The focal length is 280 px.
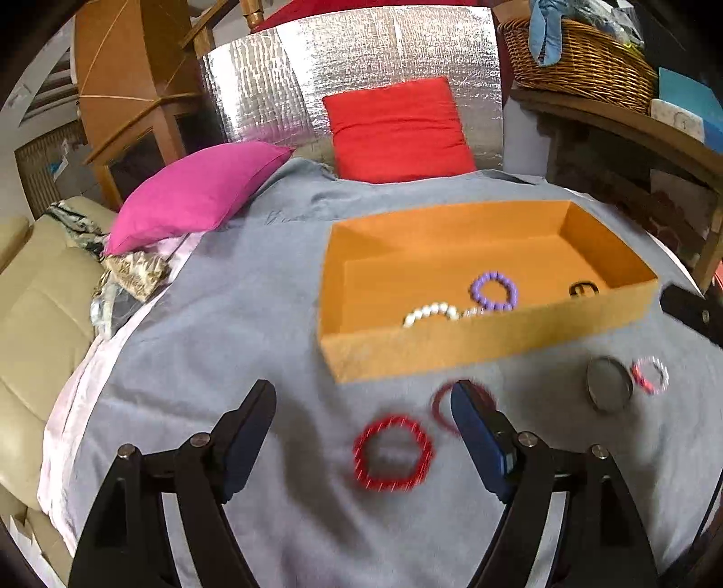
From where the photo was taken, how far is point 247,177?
1.501ft

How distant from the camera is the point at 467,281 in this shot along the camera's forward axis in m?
0.31

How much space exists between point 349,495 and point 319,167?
0.63 metres

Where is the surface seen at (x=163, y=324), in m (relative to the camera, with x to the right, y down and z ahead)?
(-0.311, 0.023, 0.357)

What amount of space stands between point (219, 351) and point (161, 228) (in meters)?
0.29

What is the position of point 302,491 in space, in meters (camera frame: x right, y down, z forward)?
(-0.044, 0.137, 0.174)

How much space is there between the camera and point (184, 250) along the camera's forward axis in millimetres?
516

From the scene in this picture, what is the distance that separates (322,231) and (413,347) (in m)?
0.33

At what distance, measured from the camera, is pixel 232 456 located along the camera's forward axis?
6.9cm

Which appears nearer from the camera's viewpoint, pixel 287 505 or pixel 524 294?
pixel 287 505

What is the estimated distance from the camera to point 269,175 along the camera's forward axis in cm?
53.1

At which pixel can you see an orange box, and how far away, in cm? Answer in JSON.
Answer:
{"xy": [475, 346], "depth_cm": 20.9}

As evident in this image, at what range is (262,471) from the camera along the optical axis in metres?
0.19

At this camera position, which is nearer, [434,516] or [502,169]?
[434,516]

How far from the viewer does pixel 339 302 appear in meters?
0.30

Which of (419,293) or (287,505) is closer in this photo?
(287,505)

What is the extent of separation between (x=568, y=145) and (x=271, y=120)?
1.10 metres

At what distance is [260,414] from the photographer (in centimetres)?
9.4
